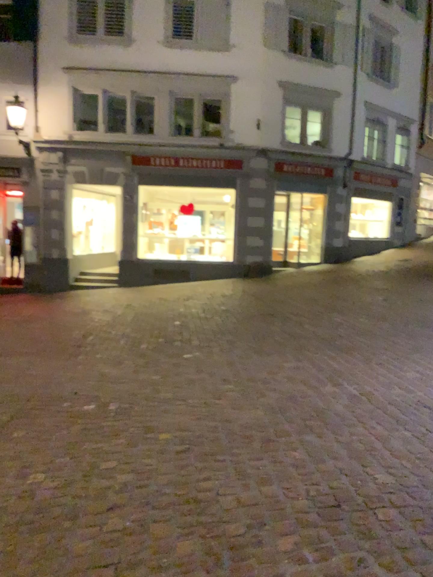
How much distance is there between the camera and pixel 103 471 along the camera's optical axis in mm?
2637

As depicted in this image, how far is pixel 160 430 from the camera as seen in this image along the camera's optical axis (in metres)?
3.15

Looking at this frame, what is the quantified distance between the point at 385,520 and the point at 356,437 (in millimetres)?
824

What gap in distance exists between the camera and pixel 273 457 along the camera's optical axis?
2.63 metres

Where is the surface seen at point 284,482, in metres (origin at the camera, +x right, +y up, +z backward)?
(0.33, -0.98, -2.35)

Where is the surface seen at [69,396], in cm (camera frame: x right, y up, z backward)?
(-121, -95, -399)

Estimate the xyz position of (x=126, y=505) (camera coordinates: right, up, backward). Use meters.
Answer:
(-0.42, -1.05, -2.28)

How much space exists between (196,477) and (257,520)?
19.6 inches

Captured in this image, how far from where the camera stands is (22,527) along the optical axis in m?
2.18

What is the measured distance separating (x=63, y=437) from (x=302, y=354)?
2428 mm

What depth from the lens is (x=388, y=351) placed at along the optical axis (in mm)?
4512

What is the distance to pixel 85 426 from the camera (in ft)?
10.9

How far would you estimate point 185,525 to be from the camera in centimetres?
208

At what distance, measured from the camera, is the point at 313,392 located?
143 inches

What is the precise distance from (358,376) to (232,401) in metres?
1.08

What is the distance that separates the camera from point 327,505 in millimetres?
2131
